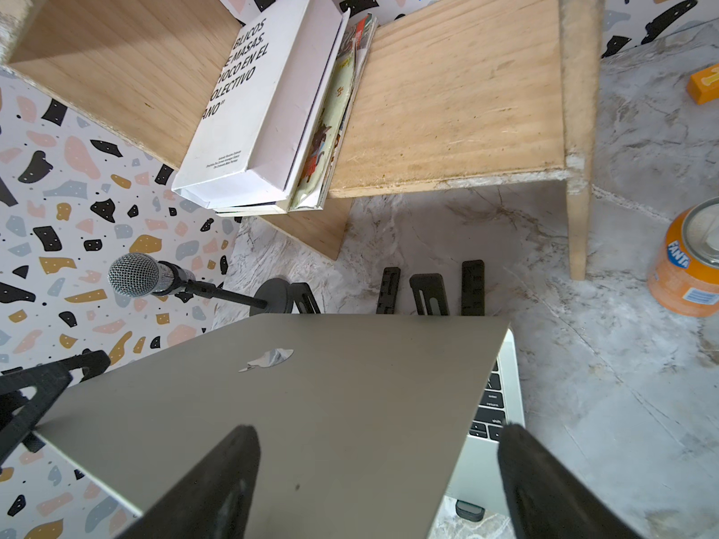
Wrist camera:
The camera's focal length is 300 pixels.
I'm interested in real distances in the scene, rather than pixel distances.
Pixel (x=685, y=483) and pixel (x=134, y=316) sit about 88.3 cm from each other.
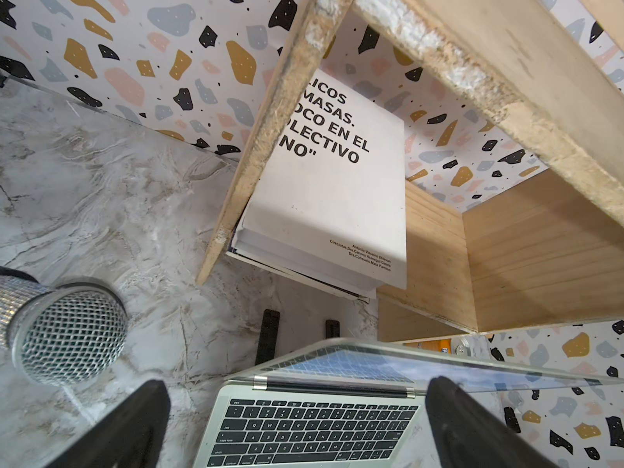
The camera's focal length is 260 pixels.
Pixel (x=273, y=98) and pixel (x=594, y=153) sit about 17.0 cm from each other.
